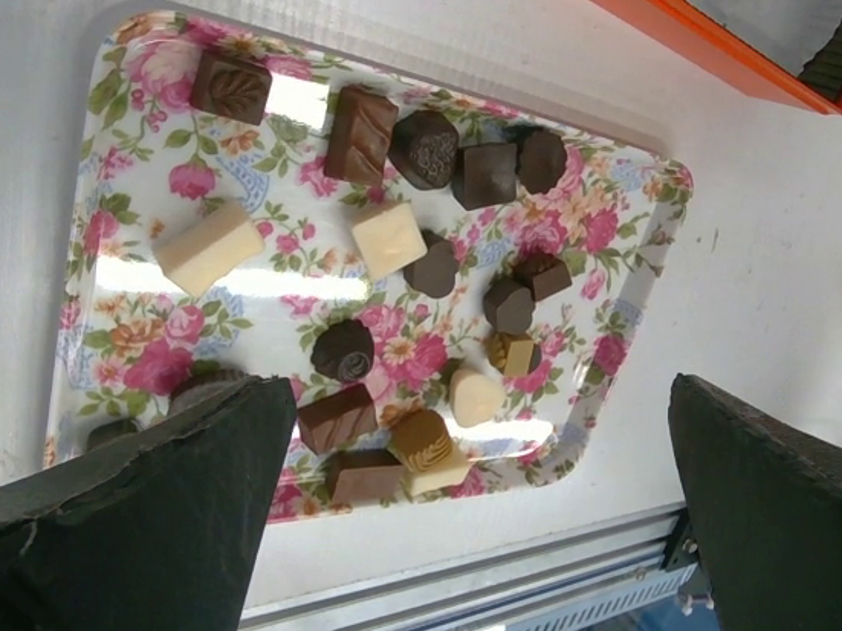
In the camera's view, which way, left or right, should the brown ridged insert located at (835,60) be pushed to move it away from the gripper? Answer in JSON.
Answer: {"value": "right"}
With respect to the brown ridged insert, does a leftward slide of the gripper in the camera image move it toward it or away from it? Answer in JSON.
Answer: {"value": "away from it"}
